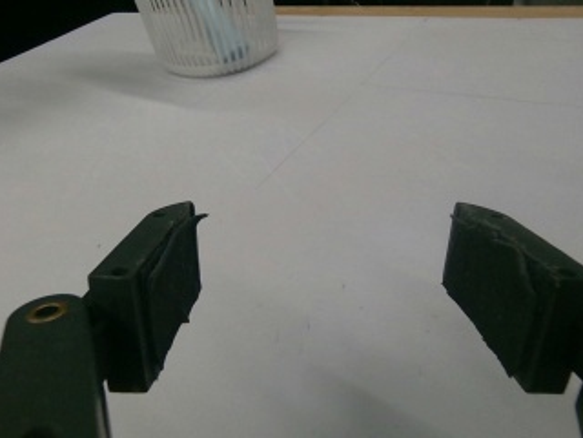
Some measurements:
Where in the image can you see the basket?
<210, 35>
